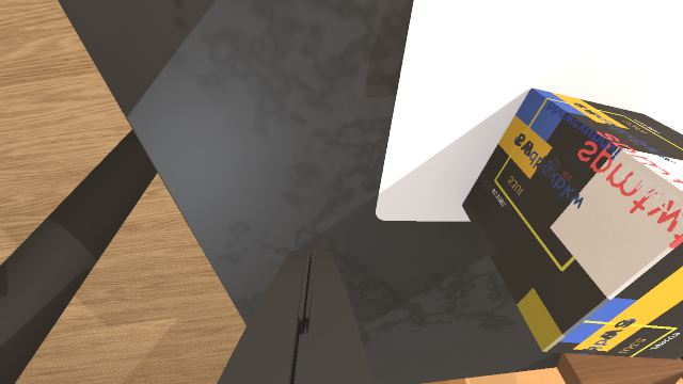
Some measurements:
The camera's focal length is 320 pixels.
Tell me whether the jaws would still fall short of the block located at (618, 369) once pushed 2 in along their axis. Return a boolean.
True
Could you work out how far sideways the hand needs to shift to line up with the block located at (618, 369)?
Right 28.1 cm.
